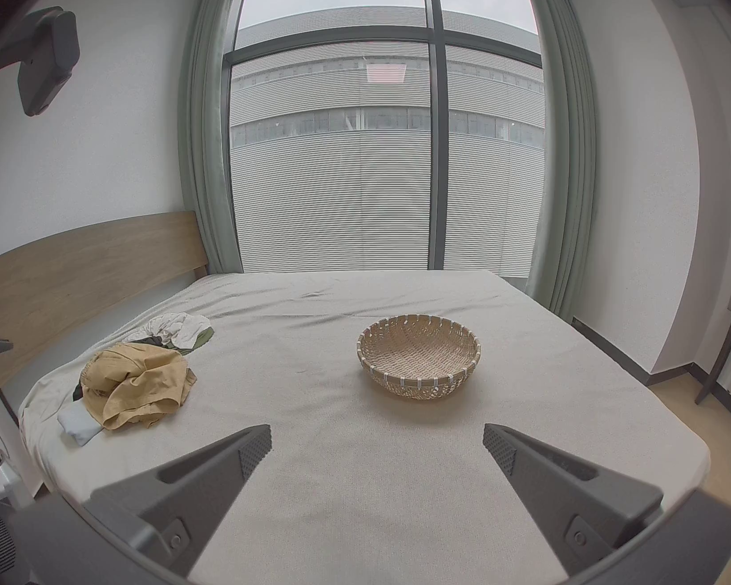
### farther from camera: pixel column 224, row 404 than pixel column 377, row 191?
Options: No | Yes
No

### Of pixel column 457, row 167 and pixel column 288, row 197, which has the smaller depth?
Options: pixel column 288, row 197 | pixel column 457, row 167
pixel column 457, row 167

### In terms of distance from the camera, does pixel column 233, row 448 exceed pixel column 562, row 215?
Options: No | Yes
No

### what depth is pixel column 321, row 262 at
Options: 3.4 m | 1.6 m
1.6 m

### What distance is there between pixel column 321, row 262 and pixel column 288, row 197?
0.5 m.

